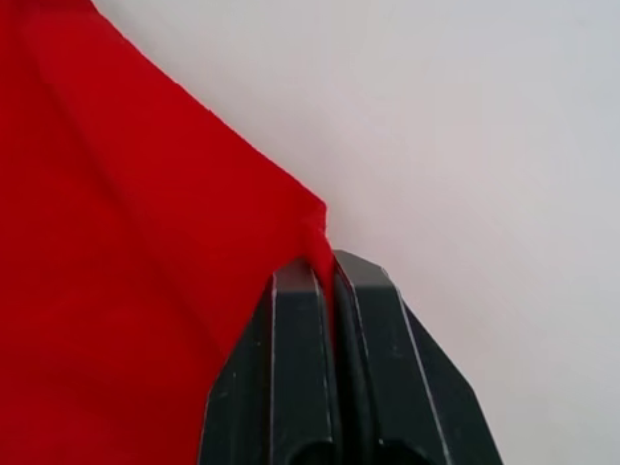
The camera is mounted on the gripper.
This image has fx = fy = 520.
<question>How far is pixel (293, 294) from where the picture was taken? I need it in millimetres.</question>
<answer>73 millimetres</answer>
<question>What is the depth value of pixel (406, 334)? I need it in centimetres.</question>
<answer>6.7 centimetres</answer>
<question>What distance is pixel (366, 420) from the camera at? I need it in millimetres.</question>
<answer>59 millimetres</answer>
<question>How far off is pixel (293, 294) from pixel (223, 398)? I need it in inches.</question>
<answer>0.7 inches</answer>
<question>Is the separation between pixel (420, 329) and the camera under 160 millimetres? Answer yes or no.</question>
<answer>yes</answer>
